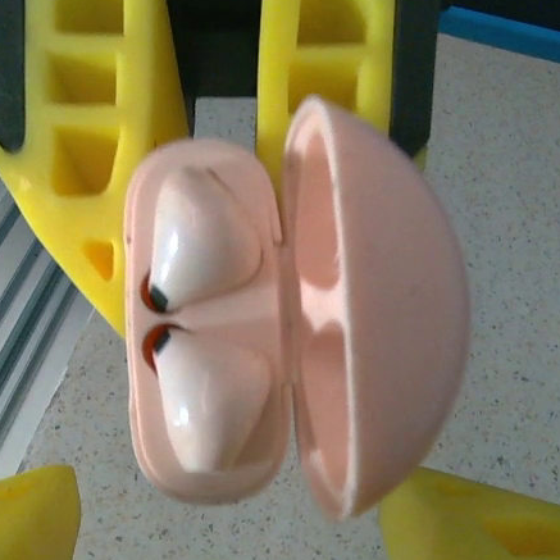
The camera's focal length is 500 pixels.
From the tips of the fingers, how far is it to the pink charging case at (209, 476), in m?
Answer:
0.035 meters.
